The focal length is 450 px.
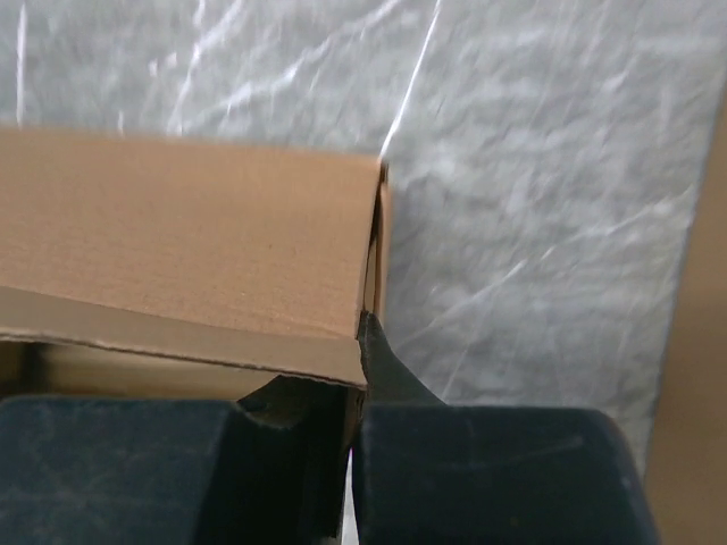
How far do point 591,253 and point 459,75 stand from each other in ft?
0.36

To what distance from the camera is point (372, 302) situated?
0.552 ft

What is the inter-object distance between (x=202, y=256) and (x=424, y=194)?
0.13 m

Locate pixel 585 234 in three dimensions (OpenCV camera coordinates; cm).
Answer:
(10.3, -1.7, 21.5)

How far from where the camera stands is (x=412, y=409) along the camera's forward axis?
1.33 inches

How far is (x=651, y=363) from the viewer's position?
0.21m

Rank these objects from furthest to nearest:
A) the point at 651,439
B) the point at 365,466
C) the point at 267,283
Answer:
the point at 651,439 → the point at 267,283 → the point at 365,466

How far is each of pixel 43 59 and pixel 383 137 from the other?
0.18 metres

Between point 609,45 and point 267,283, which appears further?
point 609,45

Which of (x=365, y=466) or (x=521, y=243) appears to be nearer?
(x=365, y=466)

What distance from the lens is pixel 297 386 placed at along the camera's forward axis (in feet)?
0.28

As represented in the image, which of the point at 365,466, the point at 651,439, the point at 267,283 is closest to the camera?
the point at 365,466

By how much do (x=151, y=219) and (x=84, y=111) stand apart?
0.499 ft

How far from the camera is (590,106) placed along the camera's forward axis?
0.716ft

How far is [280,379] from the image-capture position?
91mm

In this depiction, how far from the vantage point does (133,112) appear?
8.82 inches

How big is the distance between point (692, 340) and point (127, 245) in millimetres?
225

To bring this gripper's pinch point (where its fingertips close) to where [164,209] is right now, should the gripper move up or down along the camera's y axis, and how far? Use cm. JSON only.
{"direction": "up", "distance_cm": 3.5}

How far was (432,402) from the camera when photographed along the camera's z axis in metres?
0.08

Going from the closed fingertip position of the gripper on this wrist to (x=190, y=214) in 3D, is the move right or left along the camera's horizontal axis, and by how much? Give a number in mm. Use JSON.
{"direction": "left", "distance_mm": 44}

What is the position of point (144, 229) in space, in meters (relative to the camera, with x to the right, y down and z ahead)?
(-0.060, -0.011, 0.118)

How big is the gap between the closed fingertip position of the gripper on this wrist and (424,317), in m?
0.07

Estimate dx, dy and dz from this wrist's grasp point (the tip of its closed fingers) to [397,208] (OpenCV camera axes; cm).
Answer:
(1.7, -4.8, 6.9)

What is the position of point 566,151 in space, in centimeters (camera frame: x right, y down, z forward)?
(9.5, -5.8, 21.7)

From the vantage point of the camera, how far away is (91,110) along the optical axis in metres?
0.23

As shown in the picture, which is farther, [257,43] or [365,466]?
[257,43]

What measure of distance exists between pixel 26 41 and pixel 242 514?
28.7 centimetres
